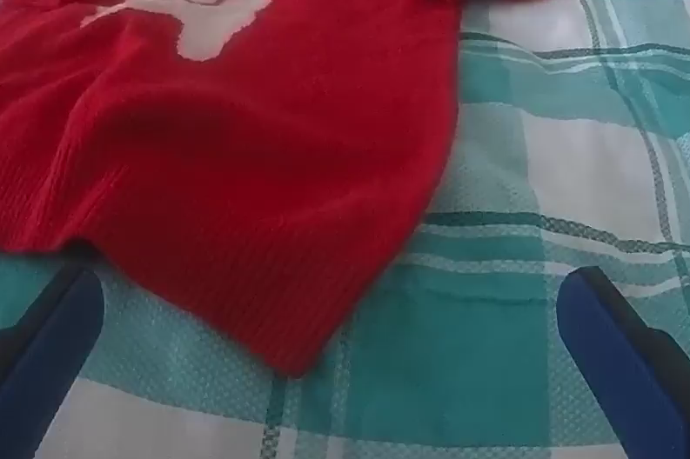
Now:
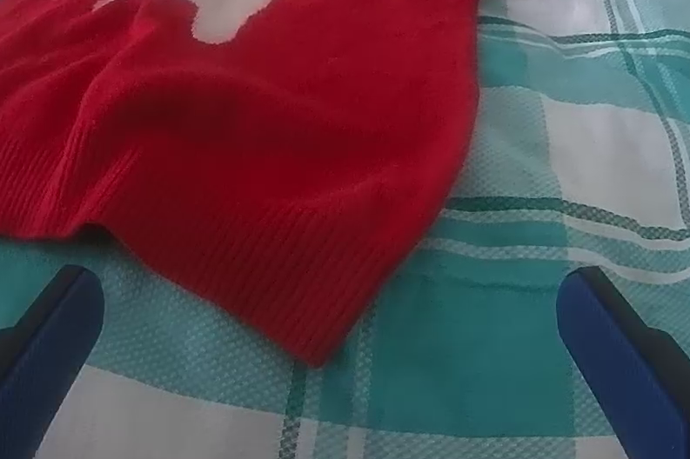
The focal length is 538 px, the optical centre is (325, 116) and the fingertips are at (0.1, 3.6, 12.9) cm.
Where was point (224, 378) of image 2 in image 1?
[206, 389]
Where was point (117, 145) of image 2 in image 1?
[104, 161]
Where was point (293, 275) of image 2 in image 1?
[273, 289]
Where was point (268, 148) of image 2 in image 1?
[251, 164]
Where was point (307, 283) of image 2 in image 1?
[286, 297]
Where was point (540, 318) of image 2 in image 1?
[519, 330]
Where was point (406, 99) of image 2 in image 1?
[389, 115]
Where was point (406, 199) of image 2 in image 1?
[387, 214]
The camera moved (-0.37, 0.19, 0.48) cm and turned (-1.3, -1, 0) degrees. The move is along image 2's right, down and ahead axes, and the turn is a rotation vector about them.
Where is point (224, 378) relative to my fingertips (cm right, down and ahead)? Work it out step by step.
In image 1: (206, 389)
Lens distortion: too large to triangulate
Depth ≈ 16.1 cm
Right of the camera ≈ -3.3 cm
Down from the camera ≈ 8.7 cm
Offset = (right, down, depth) − fingertips = (-3.3, 8.7, 16.1) − (0.1, 3.6, 12.9) = (-3.4, 5.1, 3.2) cm
Would the fingertips close on that exact spot? no
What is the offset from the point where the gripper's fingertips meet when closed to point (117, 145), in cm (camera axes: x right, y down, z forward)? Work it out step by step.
In image 1: (104, 161)
Lens distortion: too large to triangulate
Depth ≈ 20.0 cm
Right of the camera ≈ -8.1 cm
Down from the camera ≈ 1.1 cm
Offset = (right, down, depth) − fingertips = (-8.1, 1.1, 20.0) − (0.1, 3.6, 12.9) = (-8.2, -2.5, 7.1) cm
Would the fingertips close on that exact spot? no
